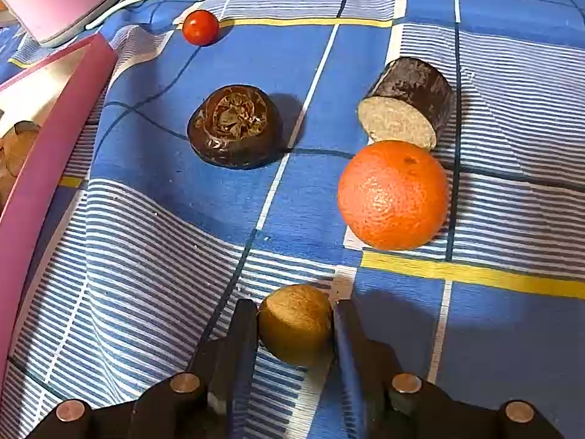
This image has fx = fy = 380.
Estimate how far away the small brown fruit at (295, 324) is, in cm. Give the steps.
True size ≈ 2.6 cm
Endpoints: (295, 284), (295, 366)
Apparent size = 366 - 284 = 82 px
Distance = focal length · true size / apparent size = 380 · 2.6 / 82 = 12.0 cm
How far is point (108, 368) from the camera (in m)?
0.11
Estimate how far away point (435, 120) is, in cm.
13.7
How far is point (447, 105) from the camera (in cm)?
14.1
